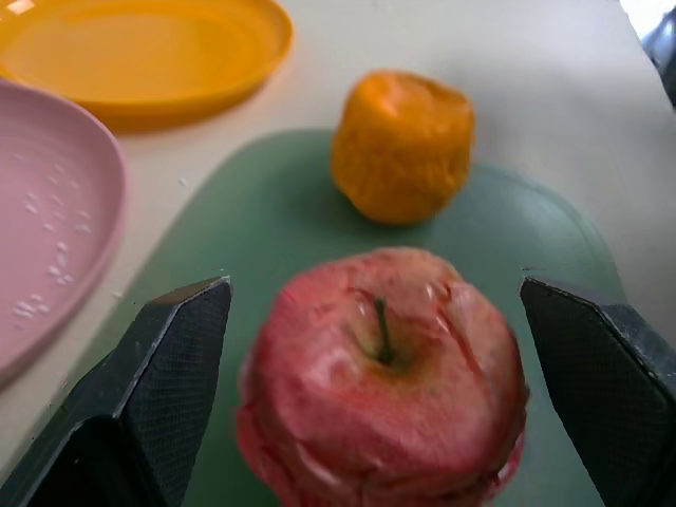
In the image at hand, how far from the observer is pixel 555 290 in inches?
3.49

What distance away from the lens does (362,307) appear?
0.095 m

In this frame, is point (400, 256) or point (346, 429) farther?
point (400, 256)

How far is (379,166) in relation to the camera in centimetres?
17.4

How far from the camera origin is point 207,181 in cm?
21.4

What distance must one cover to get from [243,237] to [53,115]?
0.401 ft

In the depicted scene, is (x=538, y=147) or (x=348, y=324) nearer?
(x=348, y=324)

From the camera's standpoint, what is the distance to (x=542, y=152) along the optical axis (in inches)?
10.30

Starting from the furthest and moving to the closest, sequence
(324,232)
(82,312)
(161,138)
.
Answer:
(161,138)
(324,232)
(82,312)

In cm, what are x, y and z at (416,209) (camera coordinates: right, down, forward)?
(3.5, -2.1, 18.5)

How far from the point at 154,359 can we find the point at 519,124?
28.4 centimetres

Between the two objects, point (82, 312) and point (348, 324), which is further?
point (82, 312)

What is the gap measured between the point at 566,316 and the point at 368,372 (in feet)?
0.136

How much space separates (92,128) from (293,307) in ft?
0.560

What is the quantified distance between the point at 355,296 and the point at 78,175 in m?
0.177

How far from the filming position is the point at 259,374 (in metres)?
0.087

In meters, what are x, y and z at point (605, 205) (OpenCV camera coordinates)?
(0.152, -0.029, 0.235)

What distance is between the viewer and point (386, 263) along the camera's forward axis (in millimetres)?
103

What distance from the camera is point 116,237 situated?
0.565 ft

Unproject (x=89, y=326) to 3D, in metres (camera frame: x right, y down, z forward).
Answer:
(-0.096, 0.027, 0.159)

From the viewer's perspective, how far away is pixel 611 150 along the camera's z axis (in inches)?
10.72

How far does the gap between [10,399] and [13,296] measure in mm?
42

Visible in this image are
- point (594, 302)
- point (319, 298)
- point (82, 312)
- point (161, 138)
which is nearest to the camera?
point (594, 302)
